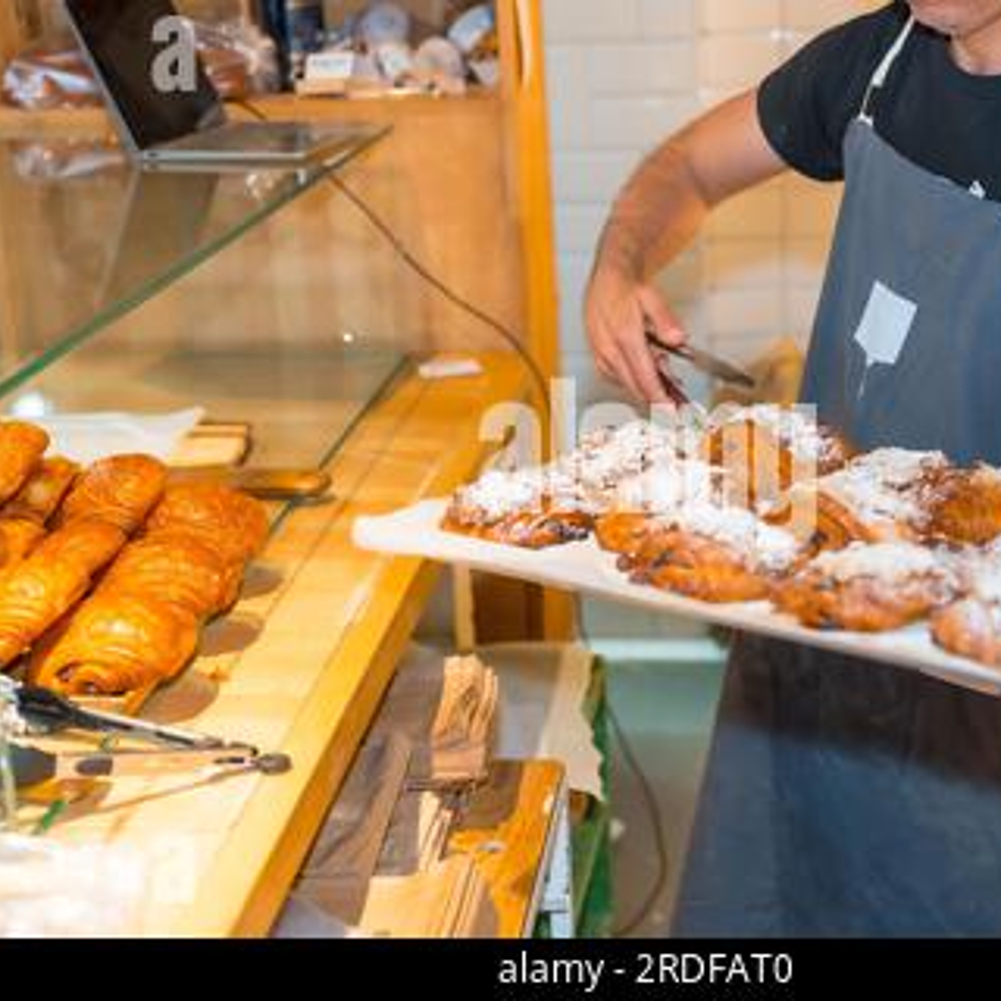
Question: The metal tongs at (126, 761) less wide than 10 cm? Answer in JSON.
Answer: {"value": true}

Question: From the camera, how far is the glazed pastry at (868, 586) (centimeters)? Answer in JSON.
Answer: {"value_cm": 202.5}

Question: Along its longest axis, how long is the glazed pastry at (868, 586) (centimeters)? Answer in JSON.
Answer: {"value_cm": 13.4}

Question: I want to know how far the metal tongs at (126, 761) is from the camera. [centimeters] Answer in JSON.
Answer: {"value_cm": 215.7}

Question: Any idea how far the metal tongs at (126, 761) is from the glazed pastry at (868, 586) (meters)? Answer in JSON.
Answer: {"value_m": 0.617}

